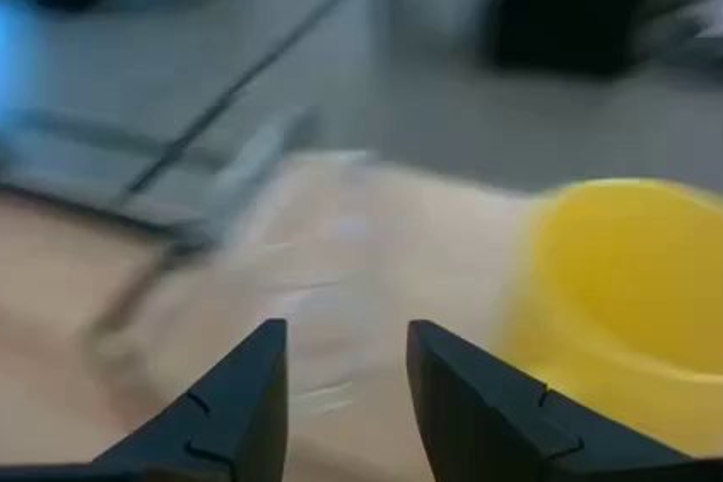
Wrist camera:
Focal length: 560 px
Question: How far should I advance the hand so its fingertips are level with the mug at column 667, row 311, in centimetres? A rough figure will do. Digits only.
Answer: 8

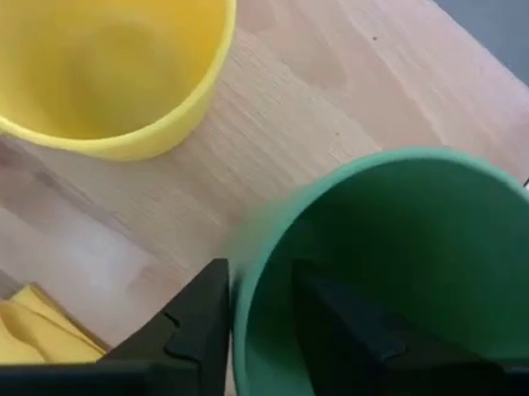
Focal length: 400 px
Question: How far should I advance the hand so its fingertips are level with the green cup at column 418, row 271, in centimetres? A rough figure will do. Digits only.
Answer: 4

